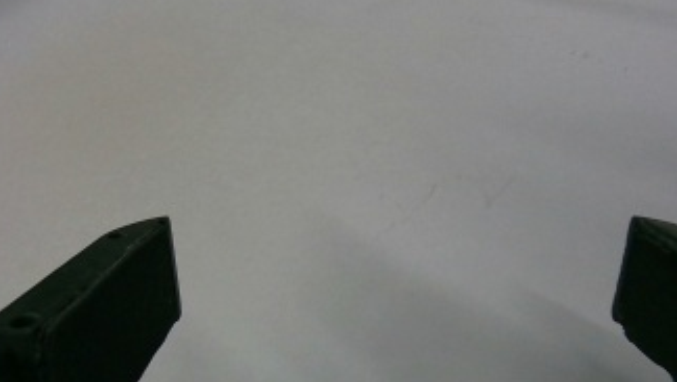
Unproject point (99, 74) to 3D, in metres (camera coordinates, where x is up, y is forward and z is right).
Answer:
(0.064, 0.253, -0.131)

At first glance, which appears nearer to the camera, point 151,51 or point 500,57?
point 500,57

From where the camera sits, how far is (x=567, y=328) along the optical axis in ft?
0.38

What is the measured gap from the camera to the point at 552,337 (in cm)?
11.5

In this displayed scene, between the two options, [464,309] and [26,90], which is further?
[26,90]

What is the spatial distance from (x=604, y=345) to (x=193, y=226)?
137 mm

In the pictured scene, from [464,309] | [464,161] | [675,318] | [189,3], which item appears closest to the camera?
[675,318]

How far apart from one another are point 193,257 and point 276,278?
1.36 inches

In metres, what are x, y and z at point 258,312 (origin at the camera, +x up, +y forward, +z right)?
(-0.038, 0.142, -0.025)

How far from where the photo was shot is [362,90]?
7.45 inches

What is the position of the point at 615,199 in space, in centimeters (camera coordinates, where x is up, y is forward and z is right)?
(-0.3, 13.2, 8.3)

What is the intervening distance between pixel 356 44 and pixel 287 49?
0.115 ft

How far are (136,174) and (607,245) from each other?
0.18 meters

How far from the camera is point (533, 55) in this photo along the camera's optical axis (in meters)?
0.18

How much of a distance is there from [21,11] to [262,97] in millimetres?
248

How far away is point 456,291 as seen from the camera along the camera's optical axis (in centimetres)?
12.9

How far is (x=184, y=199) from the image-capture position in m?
0.18

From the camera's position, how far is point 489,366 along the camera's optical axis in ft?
0.38

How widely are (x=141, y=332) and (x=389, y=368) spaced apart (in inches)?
2.69

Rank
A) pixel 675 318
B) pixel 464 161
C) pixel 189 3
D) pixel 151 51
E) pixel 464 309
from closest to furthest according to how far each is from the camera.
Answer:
pixel 675 318, pixel 464 309, pixel 464 161, pixel 151 51, pixel 189 3

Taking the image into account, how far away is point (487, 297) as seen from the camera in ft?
0.41

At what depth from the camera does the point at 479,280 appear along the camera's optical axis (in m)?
0.13

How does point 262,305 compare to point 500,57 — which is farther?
point 500,57
